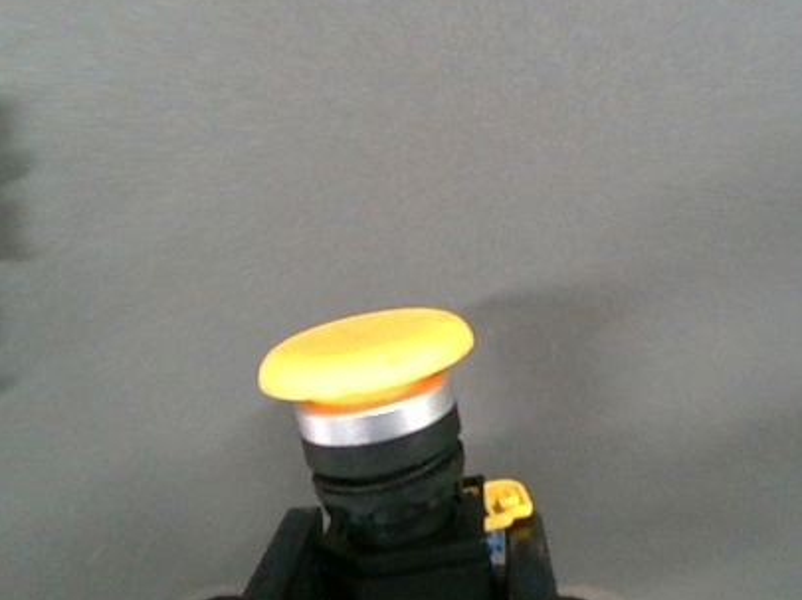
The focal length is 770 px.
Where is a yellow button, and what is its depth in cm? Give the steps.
Location: (365, 359)
Opposite edges: (260, 377), (471, 341)
Span in pixels = √((471 - 260)² + (377 - 341)²) = 214 px
Actual span ≈ 3.8 cm
Depth = focal length × actual span / span in pixels = 770 × 3.8 / 214 = 13.7 cm
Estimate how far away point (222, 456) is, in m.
0.21
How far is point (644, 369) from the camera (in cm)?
20.1
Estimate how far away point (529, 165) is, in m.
0.19
